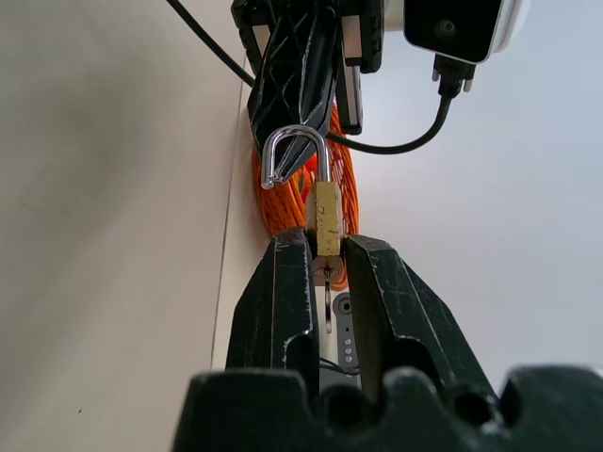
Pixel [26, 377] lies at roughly 7 in from the camera.
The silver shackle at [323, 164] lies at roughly 5 in from the camera.
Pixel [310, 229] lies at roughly 4 in from the camera.
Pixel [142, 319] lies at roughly 9 in from the camera.
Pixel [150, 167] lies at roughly 11 in from the camera.
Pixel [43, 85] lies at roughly 8 in from the camera.
